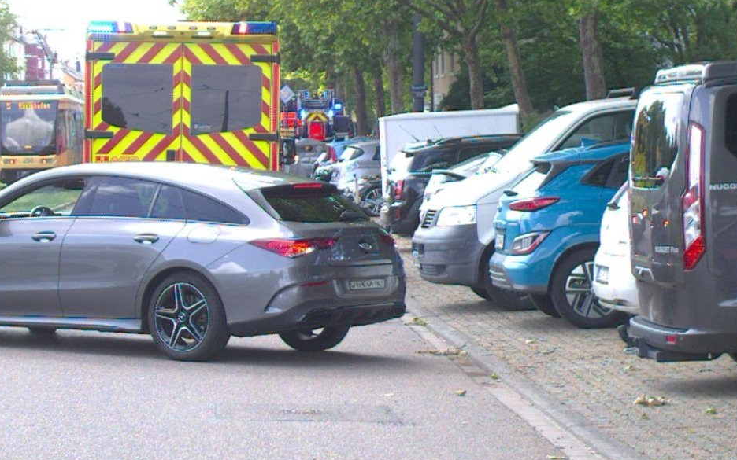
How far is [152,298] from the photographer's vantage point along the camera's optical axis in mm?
19813

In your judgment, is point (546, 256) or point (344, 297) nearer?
point (344, 297)

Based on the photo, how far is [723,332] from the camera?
53.0 feet

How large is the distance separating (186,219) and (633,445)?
6125 millimetres

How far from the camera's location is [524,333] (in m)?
22.5

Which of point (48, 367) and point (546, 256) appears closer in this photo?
point (48, 367)

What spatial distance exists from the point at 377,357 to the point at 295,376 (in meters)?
1.68

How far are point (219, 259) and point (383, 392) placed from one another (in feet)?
8.28

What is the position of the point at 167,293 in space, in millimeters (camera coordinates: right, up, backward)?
(-1479, -467, -19808)

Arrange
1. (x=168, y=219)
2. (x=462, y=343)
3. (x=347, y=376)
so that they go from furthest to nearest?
(x=462, y=343) > (x=168, y=219) > (x=347, y=376)

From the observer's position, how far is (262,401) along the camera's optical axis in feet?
54.3

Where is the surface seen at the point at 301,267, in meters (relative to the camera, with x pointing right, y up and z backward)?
(-0.48, -0.27, -19.21)

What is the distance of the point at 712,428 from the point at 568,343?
6.30m

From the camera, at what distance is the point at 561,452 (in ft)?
46.5

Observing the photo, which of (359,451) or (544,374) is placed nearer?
(359,451)

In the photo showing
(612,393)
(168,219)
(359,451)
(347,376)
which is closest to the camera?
(359,451)

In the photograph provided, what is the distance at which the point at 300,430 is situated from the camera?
1475 centimetres

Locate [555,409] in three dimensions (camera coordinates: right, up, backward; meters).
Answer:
(1.15, -1.10, -16.62)

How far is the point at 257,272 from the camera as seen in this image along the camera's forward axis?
19.3 metres

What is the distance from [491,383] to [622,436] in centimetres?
367

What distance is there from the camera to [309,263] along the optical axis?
19290 millimetres

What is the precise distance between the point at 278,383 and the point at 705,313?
10.0 ft

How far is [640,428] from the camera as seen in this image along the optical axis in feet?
49.7
